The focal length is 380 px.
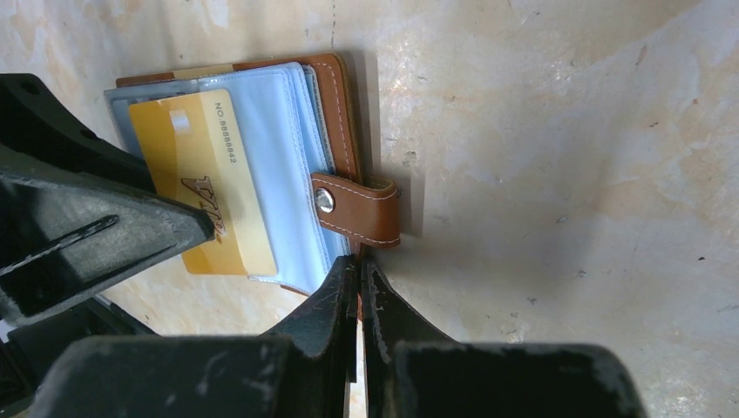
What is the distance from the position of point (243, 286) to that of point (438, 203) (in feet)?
0.455

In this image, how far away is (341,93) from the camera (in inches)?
4.75

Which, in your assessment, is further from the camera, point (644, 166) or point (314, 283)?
point (314, 283)

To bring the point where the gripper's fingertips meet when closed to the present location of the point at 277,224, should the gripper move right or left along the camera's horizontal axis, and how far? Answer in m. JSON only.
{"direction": "left", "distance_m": 0.034}

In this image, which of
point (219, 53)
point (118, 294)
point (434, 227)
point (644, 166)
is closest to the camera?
point (644, 166)

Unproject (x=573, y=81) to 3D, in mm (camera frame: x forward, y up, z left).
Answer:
(91, 32, -50)

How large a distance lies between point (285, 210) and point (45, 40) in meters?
0.236

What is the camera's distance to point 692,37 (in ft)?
0.252

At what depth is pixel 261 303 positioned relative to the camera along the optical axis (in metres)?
0.210

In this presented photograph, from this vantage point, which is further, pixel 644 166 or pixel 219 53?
pixel 219 53

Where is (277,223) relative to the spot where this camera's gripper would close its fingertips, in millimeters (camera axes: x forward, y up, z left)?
(8, 16, 34)

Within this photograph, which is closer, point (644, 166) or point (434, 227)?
point (644, 166)

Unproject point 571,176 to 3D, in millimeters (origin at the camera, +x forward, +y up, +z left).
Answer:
(99, 9, -53)

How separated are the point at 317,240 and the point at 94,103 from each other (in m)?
0.199

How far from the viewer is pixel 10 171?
13.5 centimetres

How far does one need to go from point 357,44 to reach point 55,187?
4.84 inches

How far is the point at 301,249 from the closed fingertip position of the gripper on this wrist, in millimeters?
26

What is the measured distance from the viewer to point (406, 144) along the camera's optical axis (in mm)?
124

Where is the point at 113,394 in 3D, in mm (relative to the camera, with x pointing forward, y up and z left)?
(31, -15, 21)

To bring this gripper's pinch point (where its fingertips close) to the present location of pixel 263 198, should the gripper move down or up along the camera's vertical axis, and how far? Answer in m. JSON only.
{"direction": "up", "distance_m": 0.026}

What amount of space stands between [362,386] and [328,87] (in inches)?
5.58

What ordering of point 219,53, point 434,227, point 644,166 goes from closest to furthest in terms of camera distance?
point 644,166, point 434,227, point 219,53

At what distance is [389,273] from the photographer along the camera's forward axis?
0.484 ft

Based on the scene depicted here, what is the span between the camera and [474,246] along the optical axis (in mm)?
122

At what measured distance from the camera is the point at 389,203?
123 mm

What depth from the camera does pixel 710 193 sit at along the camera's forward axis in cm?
8.4

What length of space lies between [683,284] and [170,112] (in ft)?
0.610
